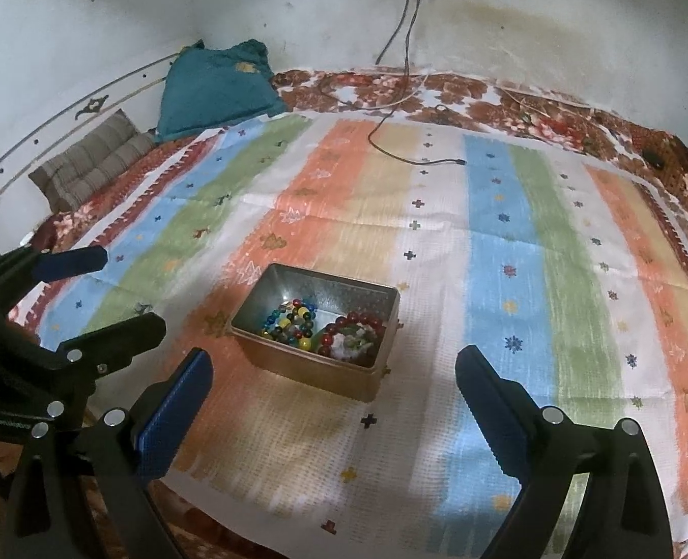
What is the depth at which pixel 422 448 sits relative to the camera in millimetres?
242

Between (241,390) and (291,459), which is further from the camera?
(241,390)

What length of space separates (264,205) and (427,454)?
1.415 feet

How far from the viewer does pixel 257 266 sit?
0.402m

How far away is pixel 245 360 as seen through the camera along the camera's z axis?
0.316 m

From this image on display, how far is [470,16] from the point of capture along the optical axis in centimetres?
66.8

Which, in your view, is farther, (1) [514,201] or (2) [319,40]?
(2) [319,40]

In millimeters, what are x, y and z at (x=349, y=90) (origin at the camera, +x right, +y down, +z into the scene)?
(20, -587, 850)

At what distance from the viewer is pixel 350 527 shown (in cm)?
19.2

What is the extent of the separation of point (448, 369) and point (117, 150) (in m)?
0.960

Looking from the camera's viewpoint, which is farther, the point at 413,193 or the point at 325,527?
the point at 413,193

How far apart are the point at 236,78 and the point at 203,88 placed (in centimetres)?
11.4

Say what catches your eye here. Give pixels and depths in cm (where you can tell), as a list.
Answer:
- multicoloured bead bracelet [292, 324]
- teal pillow [218, 88]: 78.5 cm
- dark red bead bracelet [353, 334]
- striped cushion [91, 159]: 61.1 cm
- black cable [461, 161]
- striped cloth [503, 291]: 35.8 cm

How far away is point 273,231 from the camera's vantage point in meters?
0.455

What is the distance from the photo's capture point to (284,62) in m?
0.993

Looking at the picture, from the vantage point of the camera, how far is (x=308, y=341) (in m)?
0.317

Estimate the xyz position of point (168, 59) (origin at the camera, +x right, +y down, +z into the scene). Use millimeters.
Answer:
(-687, -856, 852)

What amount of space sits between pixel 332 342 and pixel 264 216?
0.831 ft
